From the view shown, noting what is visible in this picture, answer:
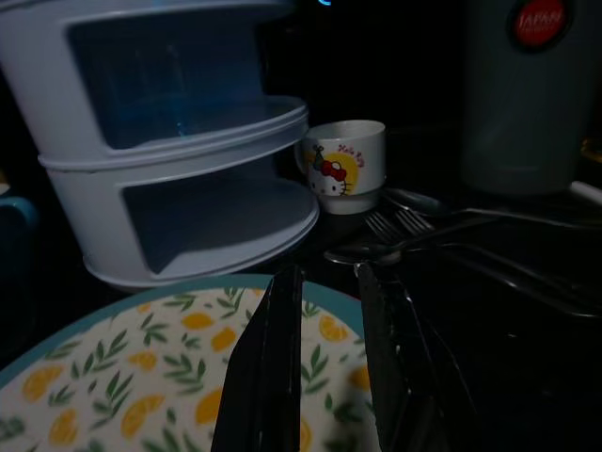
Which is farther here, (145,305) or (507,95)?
(507,95)

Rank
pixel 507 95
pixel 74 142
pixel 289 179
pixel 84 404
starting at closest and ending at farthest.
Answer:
1. pixel 84 404
2. pixel 74 142
3. pixel 507 95
4. pixel 289 179

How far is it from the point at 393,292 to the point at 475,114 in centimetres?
34.0

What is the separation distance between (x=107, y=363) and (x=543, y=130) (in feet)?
1.232

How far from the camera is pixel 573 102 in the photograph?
0.319m

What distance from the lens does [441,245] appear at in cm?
30.3

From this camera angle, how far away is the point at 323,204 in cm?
37.9

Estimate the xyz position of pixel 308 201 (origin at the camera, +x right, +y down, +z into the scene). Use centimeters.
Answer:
(0.5, -2.3, 37.1)

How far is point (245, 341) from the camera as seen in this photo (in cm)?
7.8

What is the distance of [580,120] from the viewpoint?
1.081 feet

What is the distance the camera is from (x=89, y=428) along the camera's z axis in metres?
0.166

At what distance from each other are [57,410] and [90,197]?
0.126m

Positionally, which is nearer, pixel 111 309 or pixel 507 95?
pixel 111 309

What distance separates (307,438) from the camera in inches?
5.88

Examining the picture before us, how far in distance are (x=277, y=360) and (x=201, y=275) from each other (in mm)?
223

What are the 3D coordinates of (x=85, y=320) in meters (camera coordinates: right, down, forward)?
(-0.129, 0.057, 0.225)

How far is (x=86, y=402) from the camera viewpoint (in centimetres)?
17.8

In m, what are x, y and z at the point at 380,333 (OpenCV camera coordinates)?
(0.017, 0.024, 0.083)

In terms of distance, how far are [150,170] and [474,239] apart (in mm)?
248

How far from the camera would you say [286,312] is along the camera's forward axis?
0.271 feet

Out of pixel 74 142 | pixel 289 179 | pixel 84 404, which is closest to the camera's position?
pixel 84 404

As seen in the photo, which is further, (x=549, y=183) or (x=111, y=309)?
(x=549, y=183)

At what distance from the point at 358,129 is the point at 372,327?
1.084 feet
